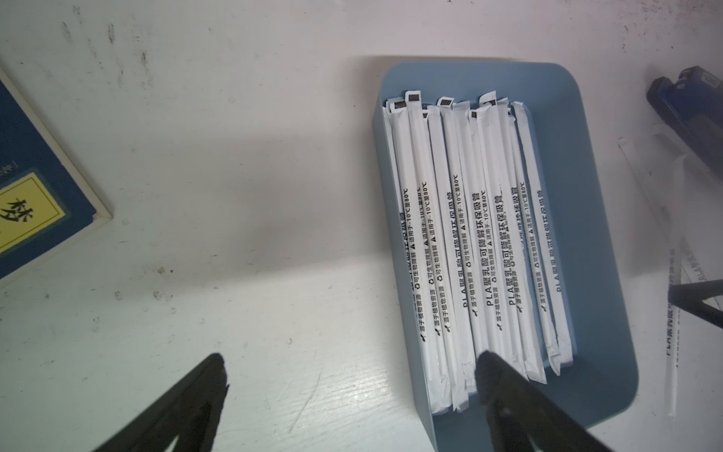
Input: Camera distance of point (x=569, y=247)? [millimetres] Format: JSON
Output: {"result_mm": 240}
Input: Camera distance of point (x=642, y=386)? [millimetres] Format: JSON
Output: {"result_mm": 257}
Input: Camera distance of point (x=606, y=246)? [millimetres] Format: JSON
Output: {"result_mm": 216}
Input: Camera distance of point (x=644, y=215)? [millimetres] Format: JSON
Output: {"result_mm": 282}
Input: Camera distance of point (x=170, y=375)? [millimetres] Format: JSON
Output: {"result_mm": 166}
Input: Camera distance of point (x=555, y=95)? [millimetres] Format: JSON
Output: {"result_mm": 232}
